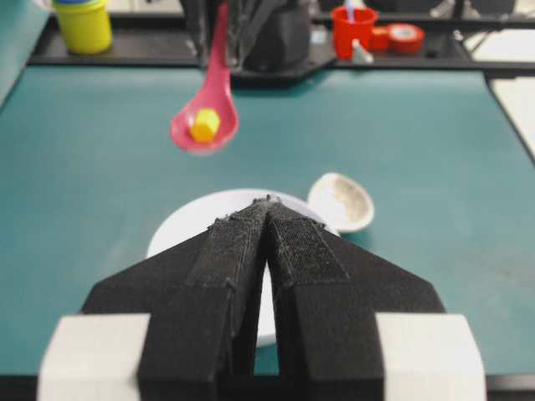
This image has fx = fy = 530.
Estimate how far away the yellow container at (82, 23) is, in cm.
79.0
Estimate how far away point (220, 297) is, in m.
0.061
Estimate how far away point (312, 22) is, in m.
0.880
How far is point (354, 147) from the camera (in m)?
0.645
